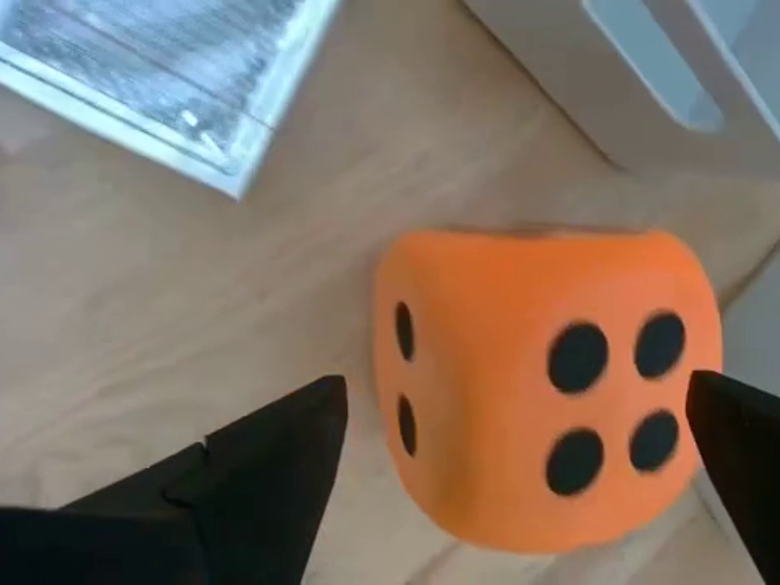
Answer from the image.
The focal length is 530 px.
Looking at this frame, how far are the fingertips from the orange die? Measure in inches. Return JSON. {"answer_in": 0.3}
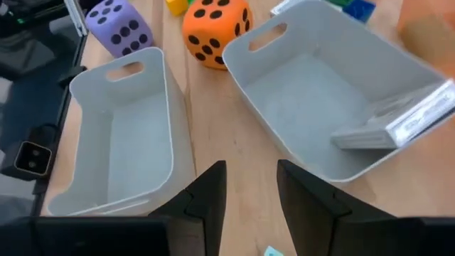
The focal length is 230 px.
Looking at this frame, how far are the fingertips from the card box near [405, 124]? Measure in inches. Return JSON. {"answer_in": 5.4}
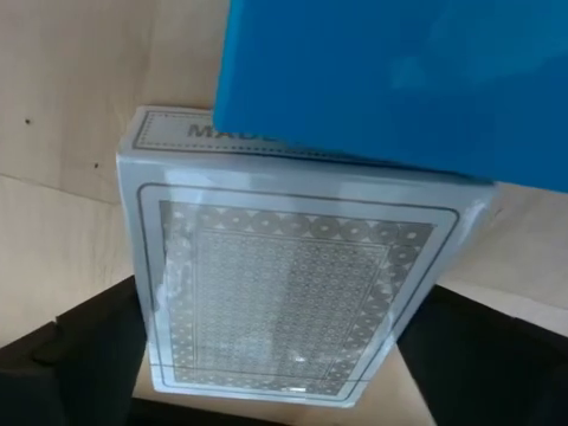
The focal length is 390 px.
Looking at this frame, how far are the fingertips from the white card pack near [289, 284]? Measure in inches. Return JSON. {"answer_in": 1.1}
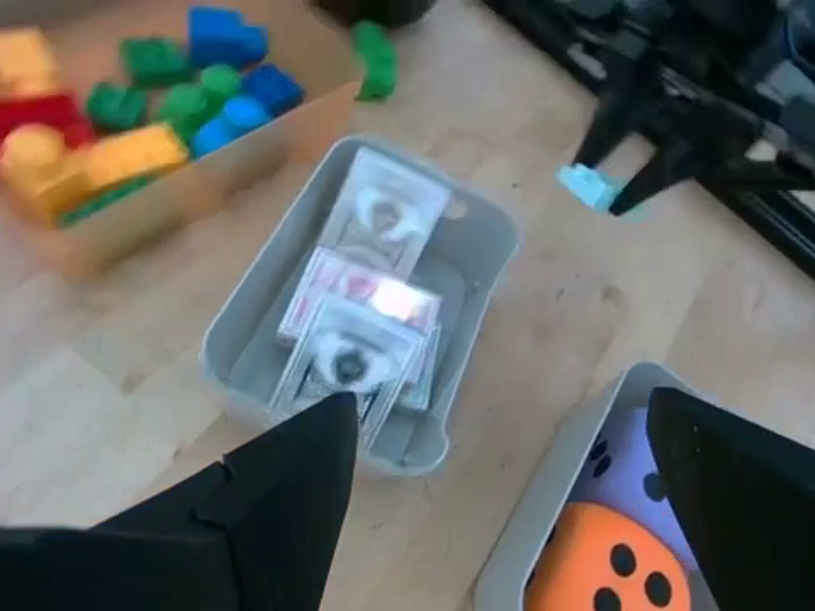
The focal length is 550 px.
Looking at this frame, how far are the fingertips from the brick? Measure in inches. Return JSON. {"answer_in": 9.5}
